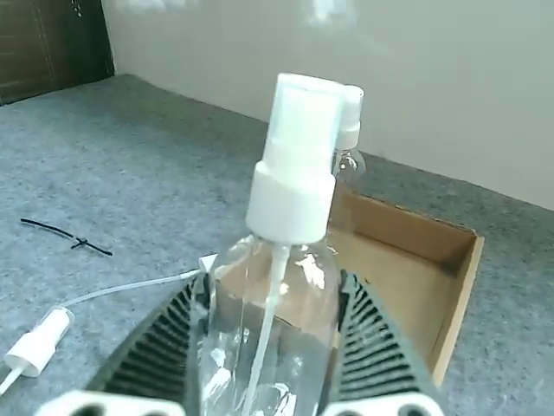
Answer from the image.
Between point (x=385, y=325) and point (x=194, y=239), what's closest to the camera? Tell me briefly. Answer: It looks like point (x=385, y=325) is nearer.
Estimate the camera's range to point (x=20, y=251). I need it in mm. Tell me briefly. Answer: The depth is 335 mm.
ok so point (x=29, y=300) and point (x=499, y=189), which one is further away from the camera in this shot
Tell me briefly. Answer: Point (x=499, y=189) is farther.
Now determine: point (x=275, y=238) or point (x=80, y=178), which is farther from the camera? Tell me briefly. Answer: Point (x=80, y=178), I'd say.
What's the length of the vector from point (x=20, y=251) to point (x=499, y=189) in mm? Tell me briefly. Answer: I get 481 mm.
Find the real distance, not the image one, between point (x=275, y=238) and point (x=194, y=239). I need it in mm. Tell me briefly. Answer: Roughly 267 mm in a straight line.
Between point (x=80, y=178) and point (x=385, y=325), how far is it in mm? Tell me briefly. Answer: The distance is about 423 mm.
